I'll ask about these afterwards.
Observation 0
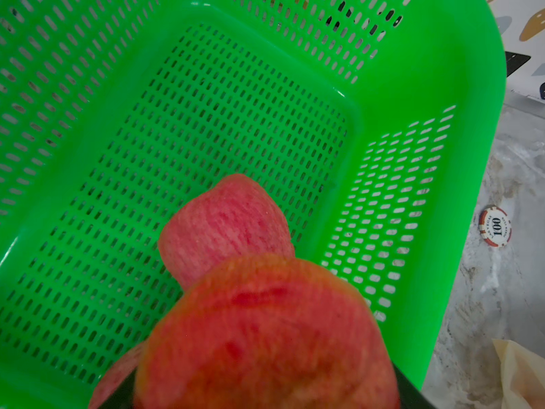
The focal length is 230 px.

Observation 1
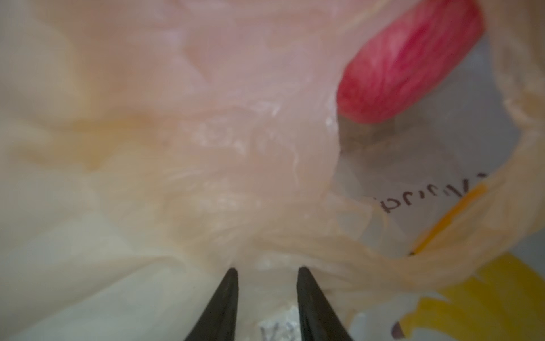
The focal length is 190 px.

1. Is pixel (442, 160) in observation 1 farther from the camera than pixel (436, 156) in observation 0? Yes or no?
No.
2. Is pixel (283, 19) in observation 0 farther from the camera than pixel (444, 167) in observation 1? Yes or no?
Yes.
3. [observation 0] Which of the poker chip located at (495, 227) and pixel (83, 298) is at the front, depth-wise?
Pixel (83, 298).
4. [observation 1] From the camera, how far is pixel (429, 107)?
About 10.6 cm.
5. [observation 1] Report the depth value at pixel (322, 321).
About 6.3 cm.
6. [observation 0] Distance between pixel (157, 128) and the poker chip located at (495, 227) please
About 35.2 cm.
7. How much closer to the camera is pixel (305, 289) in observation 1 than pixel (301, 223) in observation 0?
11.9 cm.
